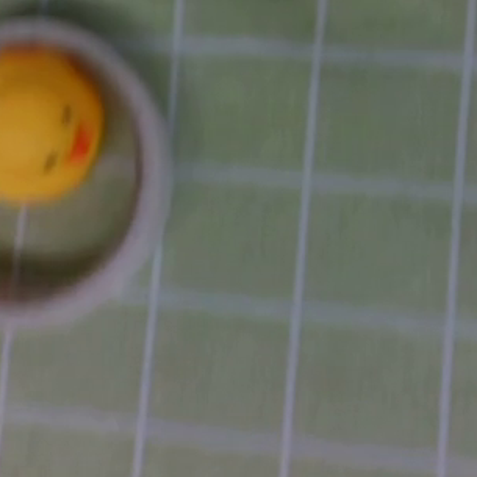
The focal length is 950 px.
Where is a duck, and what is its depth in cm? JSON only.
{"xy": [21, 110], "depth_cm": 28.1}
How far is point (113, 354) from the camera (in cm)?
30.9
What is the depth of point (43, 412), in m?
0.310
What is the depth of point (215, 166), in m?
0.310
